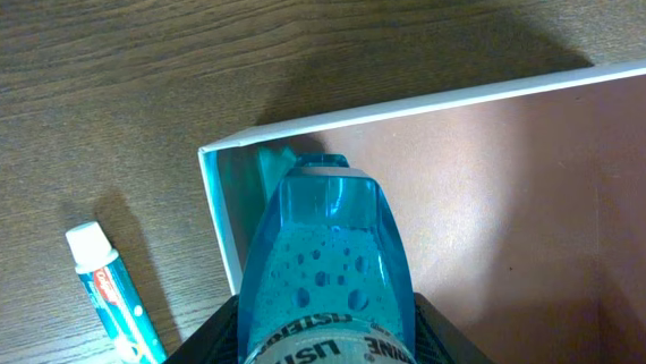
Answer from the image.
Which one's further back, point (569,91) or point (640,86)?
point (569,91)
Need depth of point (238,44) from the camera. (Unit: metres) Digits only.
0.195
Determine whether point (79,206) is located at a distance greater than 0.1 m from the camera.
yes
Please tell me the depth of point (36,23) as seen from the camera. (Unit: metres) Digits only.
0.194
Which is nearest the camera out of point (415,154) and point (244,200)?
point (244,200)
